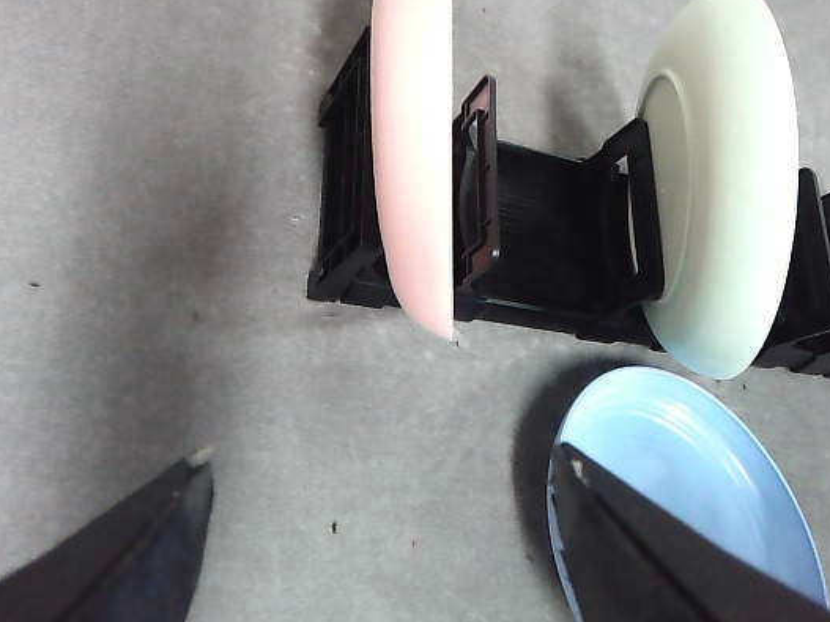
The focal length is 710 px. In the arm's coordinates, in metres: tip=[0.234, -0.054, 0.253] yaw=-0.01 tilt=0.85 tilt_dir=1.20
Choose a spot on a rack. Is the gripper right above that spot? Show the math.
Rack: pixel (545, 233)
Going straight down, the gripper lands at: (192, 561)
Gap right in the picture ≈ 0.191 m
Gap up in the picture ≈ 0.194 m
Picture right, in the arm's axes = (cos(yaw), sin(yaw)) = (cos(-0.01), sin(-0.01)) = (1.000, -0.010)
Picture up, in the arm's axes = (-sin(yaw), cos(yaw)) = (0.010, 1.000)
Move = gap right · picture right + gap up · picture up = 0.191 · (1.000, -0.010) + 0.194 · (0.010, 1.000) = (0.193, 0.192) m
Target = tip + move = (0.234, -0.054) + (0.193, 0.192) = (0.427, 0.138) m
Distance to move = √(0.193² + 0.192²) = 0.272 m
Lined up (within 0.02 m)? 0.272 ≥ 0.02, so no
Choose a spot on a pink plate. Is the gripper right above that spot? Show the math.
Pink plate: pixel (411, 125)
Going straight down, the gripper lands at: (192, 561)
Gap right in the picture ≈ 0.034 m
Gap up in the picture ≈ 0.126 m
Picture right, in the arm's axes = (cos(yaw), sin(yaw)) = (cos(-0.01), sin(-0.01)) = (1.000, -0.010)
Picture up, in the arm's axes = (-sin(yaw), cos(yaw)) = (0.010, 1.000)
Move = gap right · picture right + gap up · picture up = 0.034 · (1.000, -0.010) + 0.126 · (0.010, 1.000) = (0.035, 0.126) m
Target = tip + move = (0.234, -0.054) + (0.035, 0.126) = (0.269, 0.072) m
Distance to move = √(0.035² + 0.126²) = 0.131 m
Lined up (within 0.02 m)? 0.131 ≥ 0.02, so no
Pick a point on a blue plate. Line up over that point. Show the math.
Blue plate: pixel (687, 470)
Going straight down, the gripper lands at: (192, 561)
Gap right in the picture ≈ 0.289 m
Gap up in the picture ≈ 0.059 m
Picture right, in the arm's axes = (cos(yaw), sin(yaw)) = (cos(-0.01), sin(-0.01)) = (1.000, -0.010)
Picture up, in the arm's axes = (-sin(yaw), cos(yaw)) = (0.010, 1.000)
Move = gap right · picture right + gap up · picture up = 0.289 · (1.000, -0.010) + 0.059 · (0.010, 1.000) = (0.290, 0.056) m
Target = tip + move = (0.234, -0.054) + (0.290, 0.056) = (0.524, 0.002) m
Distance to move = √(0.290² + 0.056²) = 0.295 m
Lined up to begin with (within 0.02 m)? 0.295 ≥ 0.02, so no
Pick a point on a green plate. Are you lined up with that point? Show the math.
Green plate: pixel (718, 172)
Going straight down, the gripper lands at: (192, 561)
Gap right in the picture ≈ 0.178 m
Gap up in the picture ≈ 0.148 m
Picture right, in the arm's axes = (cos(yaw), sin(yaw)) = (cos(-0.01), sin(-0.01)) = (1.000, -0.010)
Picture up, in the arm's axes = (-sin(yaw), cos(yaw)) = (0.010, 1.000)
Move = gap right · picture right + gap up · picture up = 0.178 · (1.000, -0.010) + 0.148 · (0.010, 1.000) = (0.179, 0.146) m
Target = tip + move = (0.234, -0.054) + (0.179, 0.146) = (0.413, 0.092) m
Distance to move = √(0.179² + 0.146²) = 0.231 m
Lined up (within 0.02 m)? 0.231 ≥ 0.02, so no
